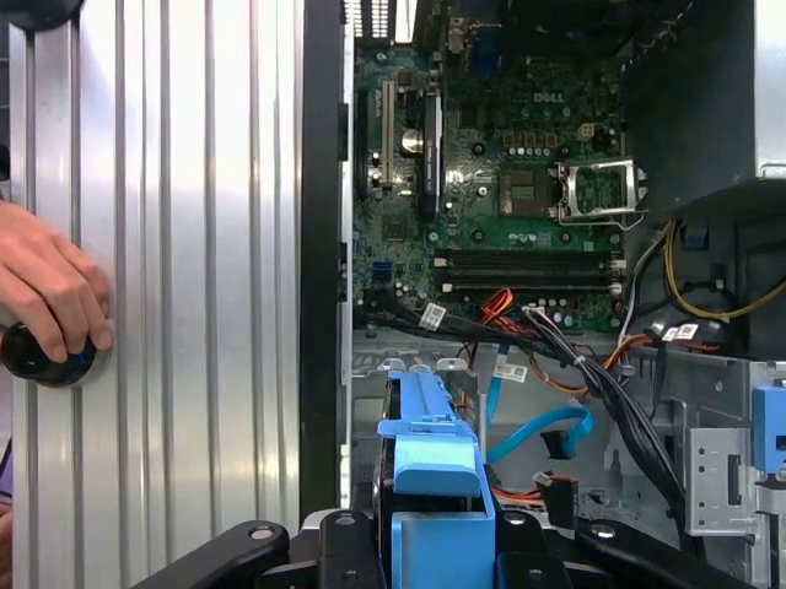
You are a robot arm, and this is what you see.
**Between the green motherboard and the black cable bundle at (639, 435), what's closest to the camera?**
The black cable bundle

